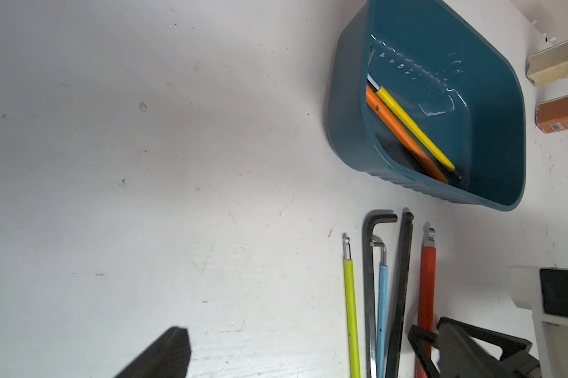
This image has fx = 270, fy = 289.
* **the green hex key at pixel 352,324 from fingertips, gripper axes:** Right: 34 mm; down: 130 mm; forward: 103 mm
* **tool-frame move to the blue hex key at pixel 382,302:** Right: 67 mm; down: 131 mm; forward: 126 mm
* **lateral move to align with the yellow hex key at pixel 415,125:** Right: 107 mm
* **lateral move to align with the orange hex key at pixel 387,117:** Right: 73 mm
